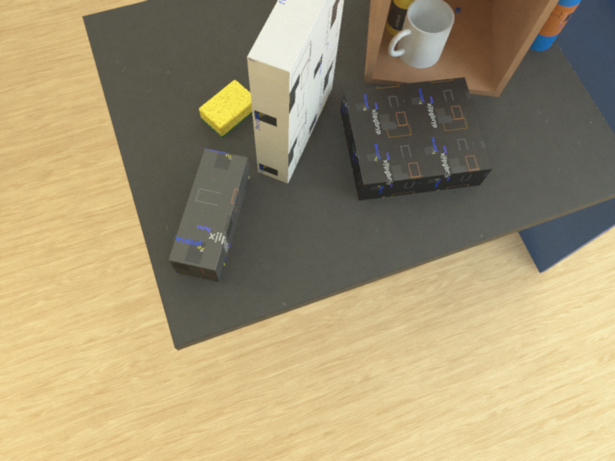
### Estimate the distance from the camera to the box near column 413, row 138. Measure in millimetres. A rough figure will do.
902

### How far does the camera sit from the sponge near column 227, row 108 in millimetres? A rough figure will do.
943

### Is point column 227, row 124 at less than 400 mm from the camera? Write 1 for yes and 0 for no.
0

### In the actual world, the sponge near column 227, row 108 is how far from the box near column 413, row 138 in millimetres? A rough figure will do.
320

### Please give distance of point column 24, row 428 from point column 393, row 17. Measure in millimetres. A rough figure will do.
1281

